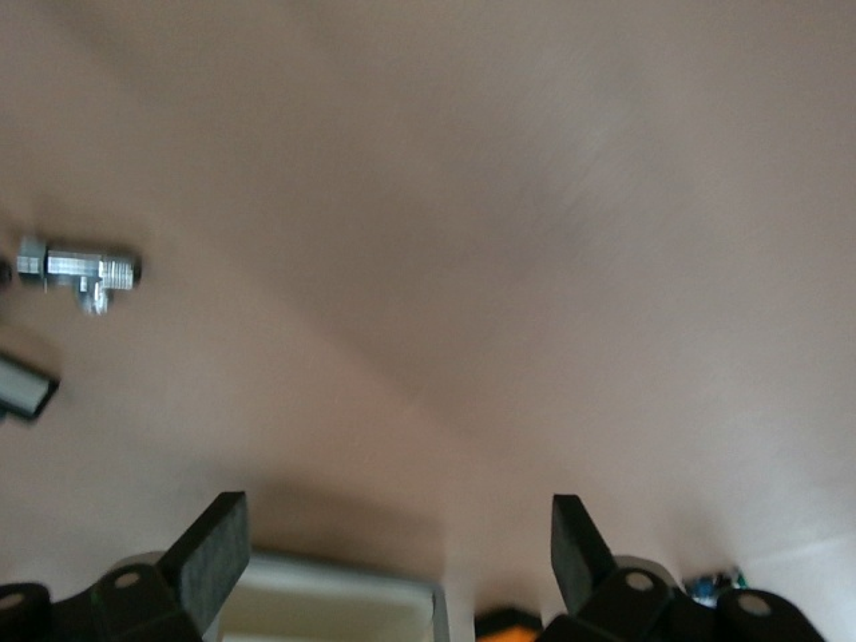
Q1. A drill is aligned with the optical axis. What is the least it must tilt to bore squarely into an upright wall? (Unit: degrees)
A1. 48

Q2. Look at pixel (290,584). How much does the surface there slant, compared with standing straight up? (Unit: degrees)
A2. 62

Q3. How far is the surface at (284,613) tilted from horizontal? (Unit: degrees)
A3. 77

